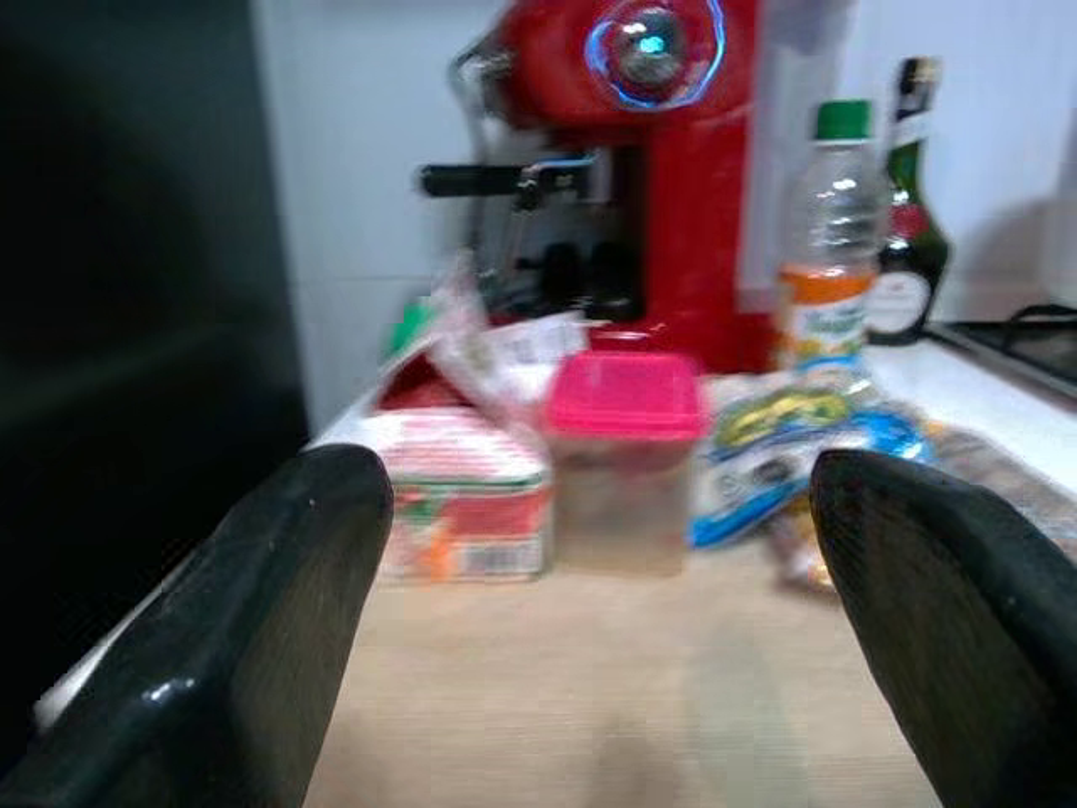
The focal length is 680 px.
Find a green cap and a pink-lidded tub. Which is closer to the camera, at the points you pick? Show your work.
Green cap: at (843, 118), depth: about 36.5 cm
Pink-lidded tub: at (626, 416), depth: about 25.8 cm
Depths: 25.8 < 36.5
Closer: pink-lidded tub
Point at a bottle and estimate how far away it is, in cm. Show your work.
Position in the image: (828, 270)
Edge pixels: (787, 229), (878, 241)
Span in pixels = sqrt((878 - 787)^2 + (241 - 229)^2) = 92 px
True span: about 5.0 cm
Distance from the camera = focal length * true span / span in pixels = 680 * 5.0 / 92 = 37.0 cm
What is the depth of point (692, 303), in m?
0.523
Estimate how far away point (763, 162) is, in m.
0.503
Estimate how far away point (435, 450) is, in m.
0.250
